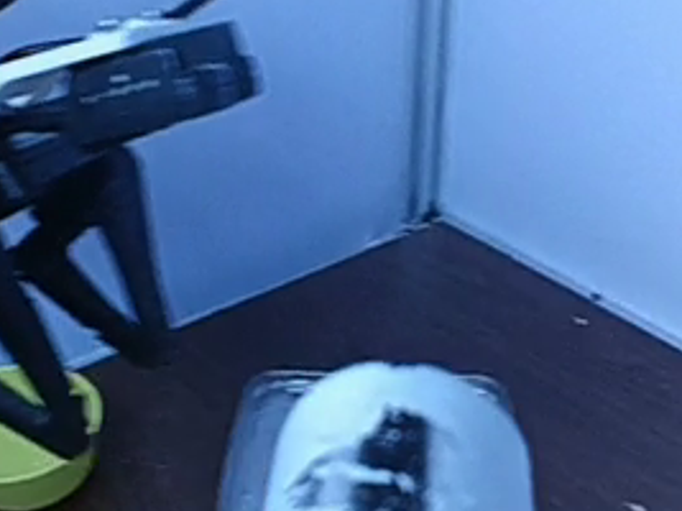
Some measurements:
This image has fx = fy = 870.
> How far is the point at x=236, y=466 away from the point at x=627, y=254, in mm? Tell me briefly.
~386 mm
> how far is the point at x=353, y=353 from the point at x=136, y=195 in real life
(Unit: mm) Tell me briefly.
Estimated: 382 mm.
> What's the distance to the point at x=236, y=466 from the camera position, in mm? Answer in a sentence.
I'd estimate 551 mm.
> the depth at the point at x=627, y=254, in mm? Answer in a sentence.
That's 725 mm.
